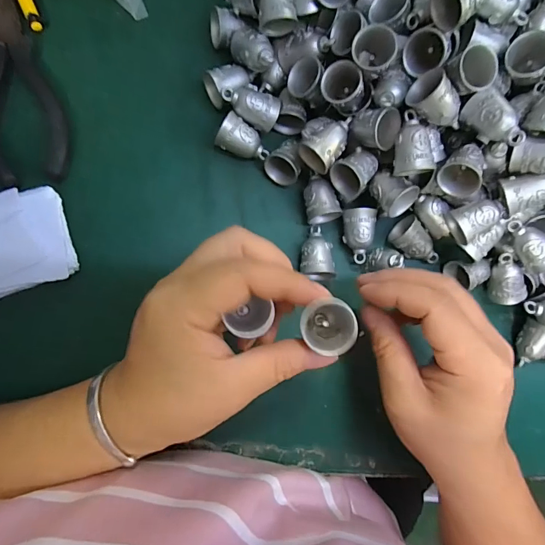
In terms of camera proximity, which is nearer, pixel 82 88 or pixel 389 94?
pixel 389 94

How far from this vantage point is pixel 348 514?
0.27 meters

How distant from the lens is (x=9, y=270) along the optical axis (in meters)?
0.24

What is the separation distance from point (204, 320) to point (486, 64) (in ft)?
0.71

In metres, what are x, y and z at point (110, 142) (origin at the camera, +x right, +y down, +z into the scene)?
(-0.110, -0.088, 0.259)

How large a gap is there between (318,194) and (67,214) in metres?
0.17

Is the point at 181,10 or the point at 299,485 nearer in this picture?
the point at 299,485

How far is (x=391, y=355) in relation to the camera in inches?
8.41

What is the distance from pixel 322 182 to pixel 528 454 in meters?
0.25

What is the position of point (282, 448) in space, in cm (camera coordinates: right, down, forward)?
(0.7, 12.1, 26.2)

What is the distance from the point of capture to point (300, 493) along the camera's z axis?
241 millimetres

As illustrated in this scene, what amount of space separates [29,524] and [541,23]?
37.0 cm

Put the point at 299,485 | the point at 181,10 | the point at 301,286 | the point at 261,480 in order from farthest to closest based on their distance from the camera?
the point at 181,10 > the point at 299,485 > the point at 261,480 > the point at 301,286

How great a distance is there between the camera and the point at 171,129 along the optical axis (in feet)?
0.88

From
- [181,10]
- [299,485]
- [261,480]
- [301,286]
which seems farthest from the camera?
[181,10]

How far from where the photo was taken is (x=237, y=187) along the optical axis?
267 millimetres

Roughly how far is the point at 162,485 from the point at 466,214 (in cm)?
23.2

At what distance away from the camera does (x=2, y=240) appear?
0.777 feet

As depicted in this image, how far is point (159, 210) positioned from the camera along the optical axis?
0.27m

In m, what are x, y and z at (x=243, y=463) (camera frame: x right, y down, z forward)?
(-0.017, 0.116, 0.231)

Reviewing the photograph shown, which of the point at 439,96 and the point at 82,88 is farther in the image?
the point at 82,88

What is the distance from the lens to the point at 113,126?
0.26 meters

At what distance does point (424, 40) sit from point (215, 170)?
15.3cm
